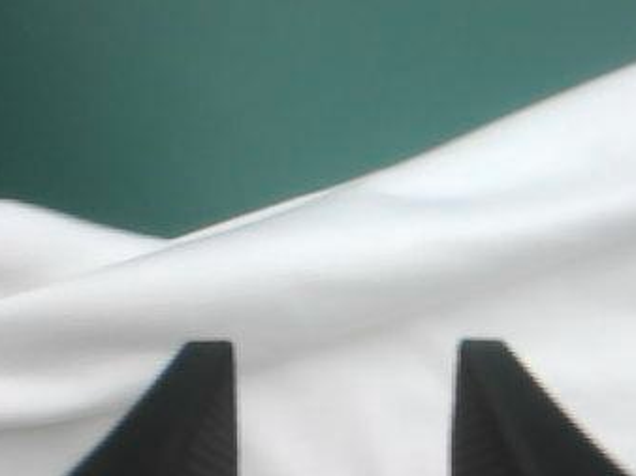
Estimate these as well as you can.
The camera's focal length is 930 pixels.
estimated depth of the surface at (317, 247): 11.2 in.
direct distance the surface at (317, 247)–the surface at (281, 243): 0.4 in.
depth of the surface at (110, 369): 11.5 in.
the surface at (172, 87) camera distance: 12.4 in.
